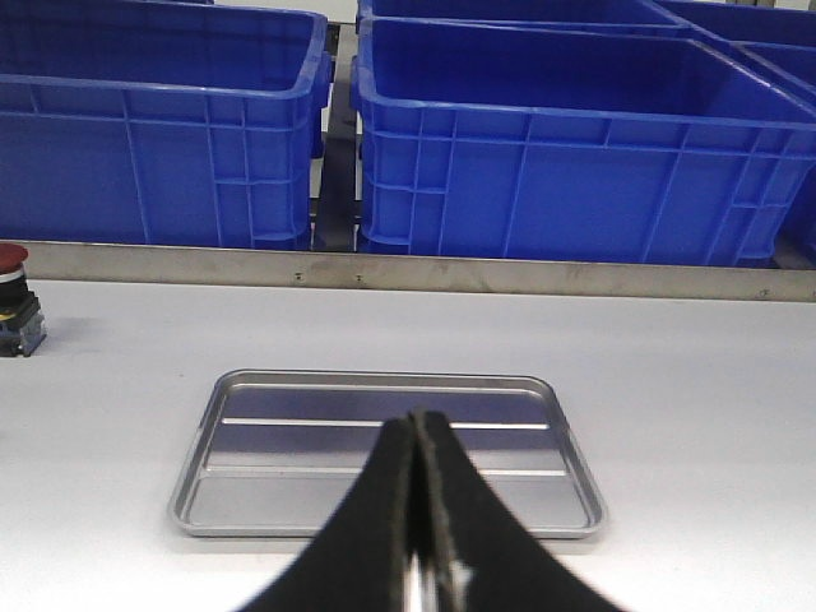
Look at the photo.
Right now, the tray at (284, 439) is 11.7 inches from the gripper tips.
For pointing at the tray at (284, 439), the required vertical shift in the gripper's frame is down.
